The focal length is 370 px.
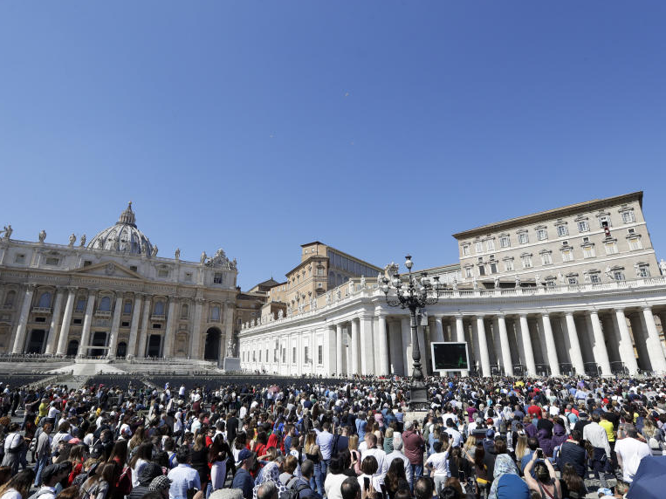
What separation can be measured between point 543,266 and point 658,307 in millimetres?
11655

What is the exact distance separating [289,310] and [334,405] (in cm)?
4607

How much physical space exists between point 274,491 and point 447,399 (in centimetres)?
1362

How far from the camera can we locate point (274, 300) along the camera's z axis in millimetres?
70817

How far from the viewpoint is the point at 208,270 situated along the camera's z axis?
71.7 meters

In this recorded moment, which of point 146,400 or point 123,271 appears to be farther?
point 123,271

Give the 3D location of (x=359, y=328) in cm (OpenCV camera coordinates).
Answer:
(244, 755, 3492)

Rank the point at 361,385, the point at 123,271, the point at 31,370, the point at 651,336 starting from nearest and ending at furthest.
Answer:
the point at 361,385 → the point at 651,336 → the point at 31,370 → the point at 123,271

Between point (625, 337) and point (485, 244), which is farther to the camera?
point (485, 244)

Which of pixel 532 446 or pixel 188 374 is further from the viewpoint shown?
pixel 188 374

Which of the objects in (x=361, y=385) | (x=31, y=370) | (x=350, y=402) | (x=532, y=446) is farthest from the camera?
(x=31, y=370)

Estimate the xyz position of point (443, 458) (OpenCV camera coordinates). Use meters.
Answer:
(1.97, 3.74, 6.60)

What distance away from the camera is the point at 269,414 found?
458 inches

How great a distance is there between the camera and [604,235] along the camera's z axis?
136 feet

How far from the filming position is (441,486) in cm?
665

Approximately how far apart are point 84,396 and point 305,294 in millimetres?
39591

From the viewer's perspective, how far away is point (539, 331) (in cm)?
3788

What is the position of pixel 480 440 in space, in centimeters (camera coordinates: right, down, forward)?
(291, 379, 734)

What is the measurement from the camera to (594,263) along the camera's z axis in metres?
41.2

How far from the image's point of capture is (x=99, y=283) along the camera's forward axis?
6230 centimetres

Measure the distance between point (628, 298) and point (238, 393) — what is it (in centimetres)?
3491

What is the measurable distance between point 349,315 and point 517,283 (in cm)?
1637

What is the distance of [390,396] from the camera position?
16.9 meters
